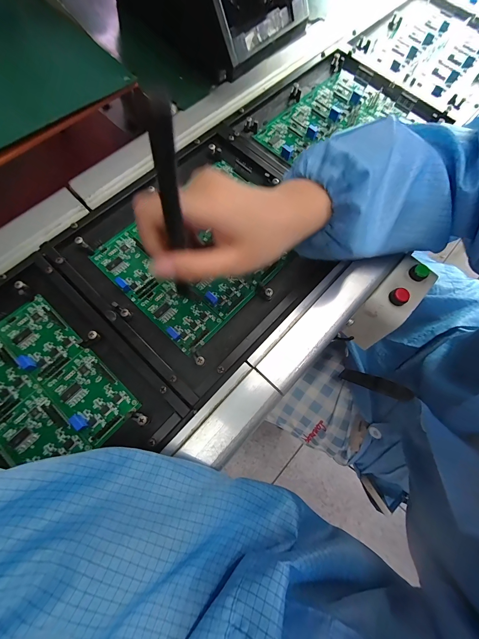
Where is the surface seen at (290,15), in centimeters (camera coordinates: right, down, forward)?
(6.6, -39.2, 33.9)

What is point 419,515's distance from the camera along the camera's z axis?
25.0 cm

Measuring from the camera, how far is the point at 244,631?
149 mm

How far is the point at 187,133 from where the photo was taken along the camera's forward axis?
0.329 metres

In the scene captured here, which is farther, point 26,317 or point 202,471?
point 26,317

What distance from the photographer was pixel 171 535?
16.5cm

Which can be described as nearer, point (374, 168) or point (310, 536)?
point (374, 168)

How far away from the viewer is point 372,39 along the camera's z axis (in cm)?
41.2

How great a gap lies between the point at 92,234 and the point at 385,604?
1.347 feet

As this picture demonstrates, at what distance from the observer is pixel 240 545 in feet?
0.648

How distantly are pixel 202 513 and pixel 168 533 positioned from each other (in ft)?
0.078

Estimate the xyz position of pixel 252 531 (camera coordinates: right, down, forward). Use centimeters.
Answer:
(1.0, 16.5, 20.5)

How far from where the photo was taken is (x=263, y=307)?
0.911 feet

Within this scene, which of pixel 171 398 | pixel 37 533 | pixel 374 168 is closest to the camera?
pixel 37 533

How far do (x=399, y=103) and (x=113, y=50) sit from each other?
408 millimetres

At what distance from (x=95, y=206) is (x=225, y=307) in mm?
191

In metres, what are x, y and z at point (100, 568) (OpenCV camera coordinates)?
(-0.076, 0.136, 0.143)

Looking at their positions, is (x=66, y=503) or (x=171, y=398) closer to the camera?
(x=66, y=503)

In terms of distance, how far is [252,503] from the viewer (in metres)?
0.205

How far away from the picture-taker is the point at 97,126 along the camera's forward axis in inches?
17.33

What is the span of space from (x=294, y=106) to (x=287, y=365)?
383 mm

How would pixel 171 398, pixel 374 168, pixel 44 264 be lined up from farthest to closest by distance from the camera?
1. pixel 44 264
2. pixel 171 398
3. pixel 374 168

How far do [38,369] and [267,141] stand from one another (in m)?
0.377
